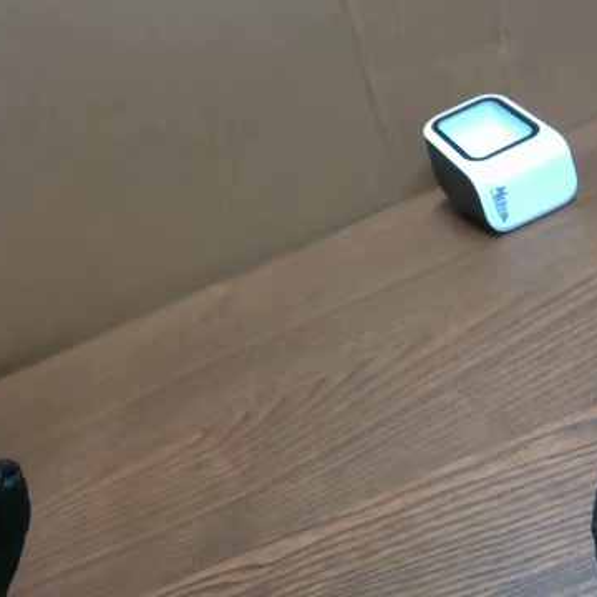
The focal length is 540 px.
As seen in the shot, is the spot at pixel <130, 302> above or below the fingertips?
Above
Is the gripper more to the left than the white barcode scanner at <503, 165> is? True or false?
True
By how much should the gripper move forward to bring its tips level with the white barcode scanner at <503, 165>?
0.39 meters
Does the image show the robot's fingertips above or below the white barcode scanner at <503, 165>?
Below
